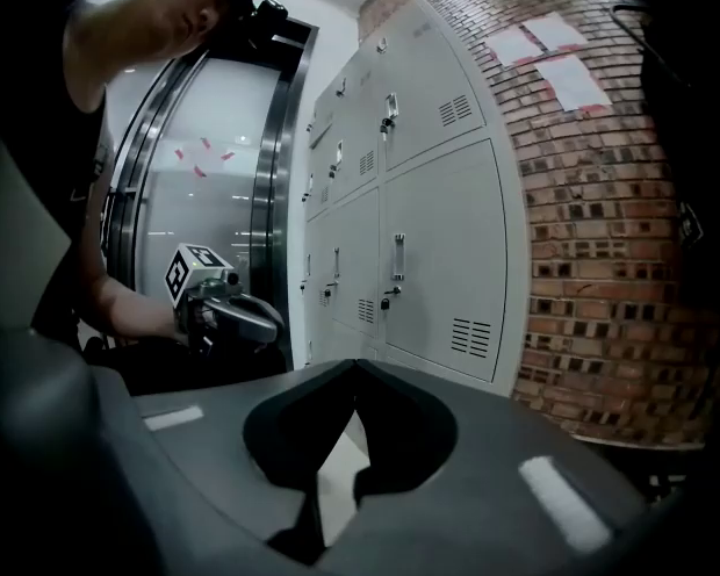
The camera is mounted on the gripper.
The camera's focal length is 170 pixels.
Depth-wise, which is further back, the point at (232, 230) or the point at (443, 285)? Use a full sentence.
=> Between the point at (232, 230) and the point at (443, 285), the more distant from the lens is the point at (232, 230).
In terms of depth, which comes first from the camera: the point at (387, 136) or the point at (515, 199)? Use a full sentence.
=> Between the point at (387, 136) and the point at (515, 199), the lens is nearest to the point at (515, 199).
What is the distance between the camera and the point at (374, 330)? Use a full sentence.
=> As far as I can tell, the point at (374, 330) is 18.9 in from the camera.
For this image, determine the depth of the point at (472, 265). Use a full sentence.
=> The distance from the camera to the point at (472, 265) comes out to 10.8 in.
